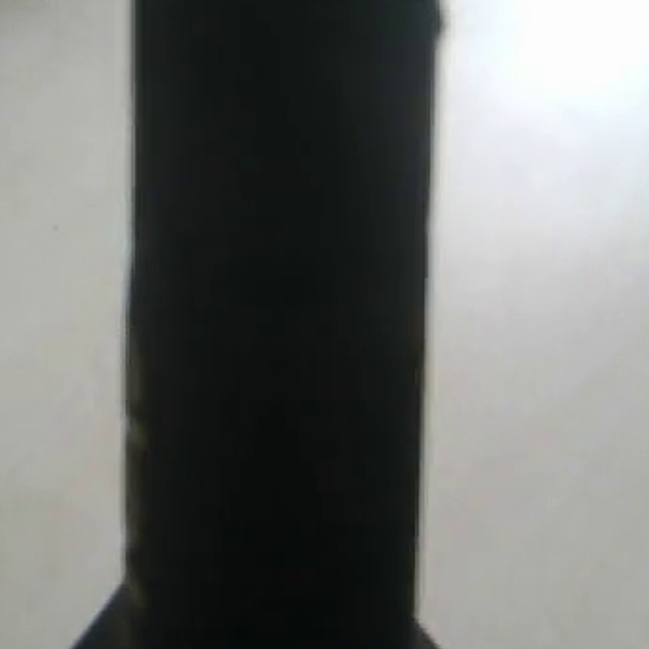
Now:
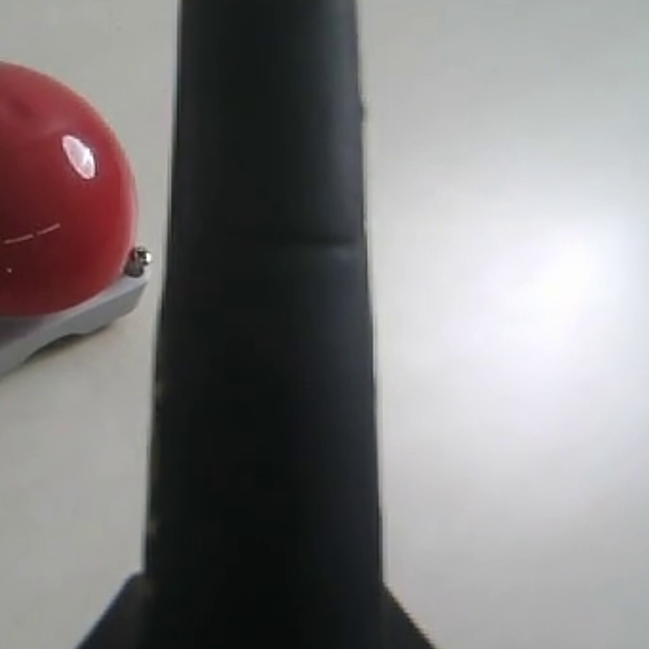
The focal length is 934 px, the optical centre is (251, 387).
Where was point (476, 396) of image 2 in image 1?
[606, 19]
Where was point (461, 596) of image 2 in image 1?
[616, 295]
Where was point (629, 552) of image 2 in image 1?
out of view
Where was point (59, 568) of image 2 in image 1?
[44, 312]
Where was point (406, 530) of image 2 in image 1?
[533, 212]
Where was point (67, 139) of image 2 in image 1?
out of view
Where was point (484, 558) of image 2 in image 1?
[641, 241]
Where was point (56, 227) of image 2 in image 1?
out of view
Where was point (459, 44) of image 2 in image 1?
out of view
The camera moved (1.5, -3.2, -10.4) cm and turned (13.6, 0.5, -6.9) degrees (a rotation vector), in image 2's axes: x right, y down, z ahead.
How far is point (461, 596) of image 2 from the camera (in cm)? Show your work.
In image 1: (616, 295)
Lens distortion: small
Without the rotation = (616, 295) rotated by (-13.6, -0.5, 6.9) degrees = (605, 562)
Disparity in x = 605 - 461 = 144 px
Pixels from centre = 605 - 251 = 354 px
Depth = (focal length · move right - pixels from centre · move ahead) / disparity = (934 · 1.5 - 354 · (-10.4)) / 144 = (1401 - (-3681.6)) / 144 = 5082.6 / 144 = 35.3 cm
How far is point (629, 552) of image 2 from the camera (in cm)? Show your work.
In image 1: out of view, so can't triangulate
Estimated depth ≈ 40.3 cm
